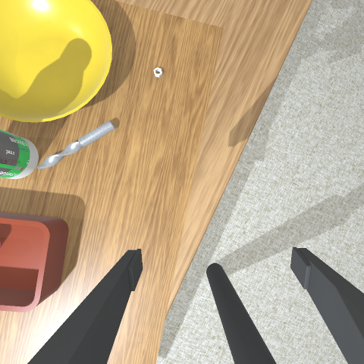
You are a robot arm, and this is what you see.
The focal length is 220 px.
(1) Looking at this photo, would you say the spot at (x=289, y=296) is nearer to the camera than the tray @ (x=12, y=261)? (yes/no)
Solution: No
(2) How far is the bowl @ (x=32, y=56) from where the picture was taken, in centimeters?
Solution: Roughly 28.3 cm
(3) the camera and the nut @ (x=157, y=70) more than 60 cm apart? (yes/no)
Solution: No
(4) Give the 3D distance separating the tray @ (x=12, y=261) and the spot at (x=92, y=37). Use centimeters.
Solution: Roughly 28.1 cm
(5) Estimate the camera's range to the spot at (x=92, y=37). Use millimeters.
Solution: Roughly 275 mm
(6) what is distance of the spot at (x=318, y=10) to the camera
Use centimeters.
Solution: Roughly 121.0 cm
